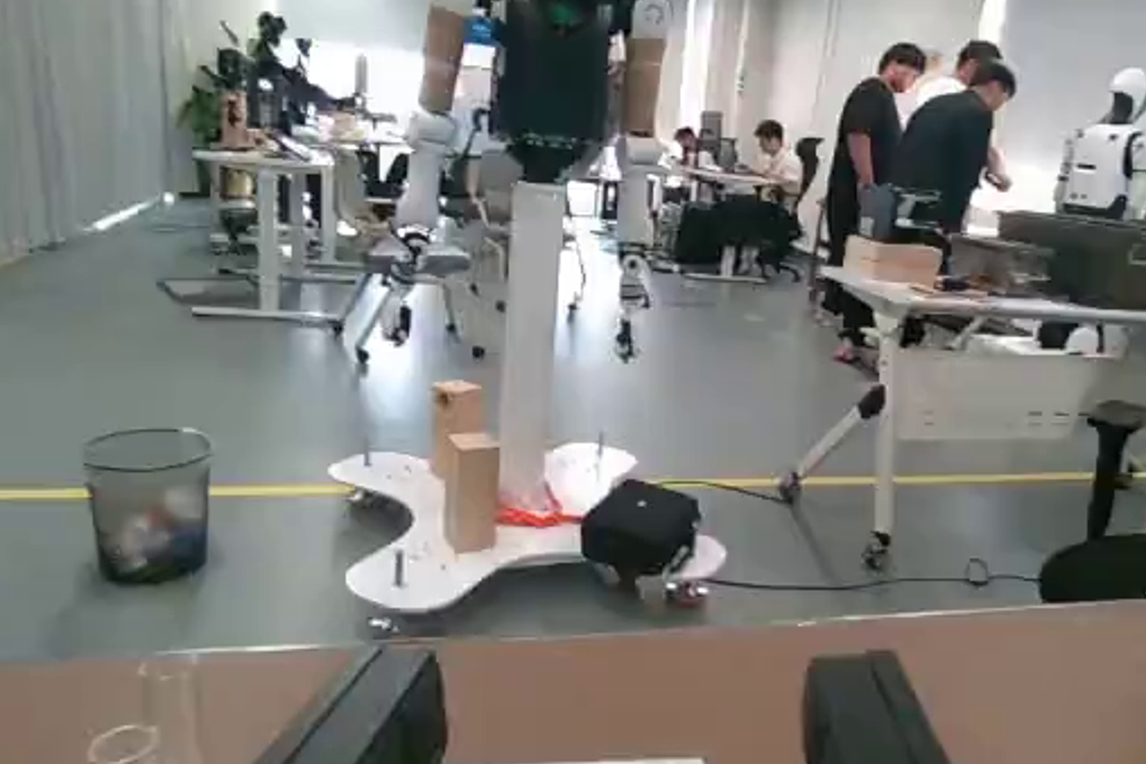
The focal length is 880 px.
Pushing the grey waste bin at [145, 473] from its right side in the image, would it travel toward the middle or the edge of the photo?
the edge
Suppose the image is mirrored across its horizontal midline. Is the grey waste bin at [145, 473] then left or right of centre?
left
